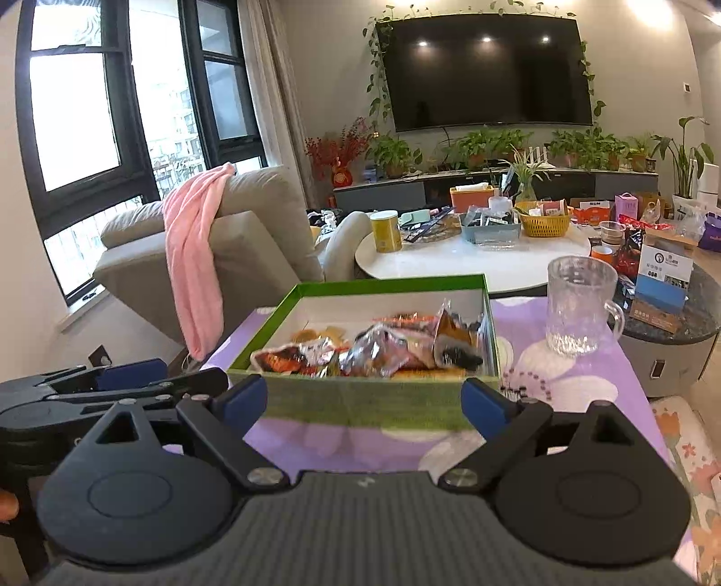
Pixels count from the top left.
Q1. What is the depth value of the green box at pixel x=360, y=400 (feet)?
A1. Approx. 1.0ft

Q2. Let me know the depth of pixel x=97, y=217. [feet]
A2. Approx. 3.4ft

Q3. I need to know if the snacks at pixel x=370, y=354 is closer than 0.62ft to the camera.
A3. Nope

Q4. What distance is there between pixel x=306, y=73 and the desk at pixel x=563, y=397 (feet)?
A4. Approx. 9.1ft

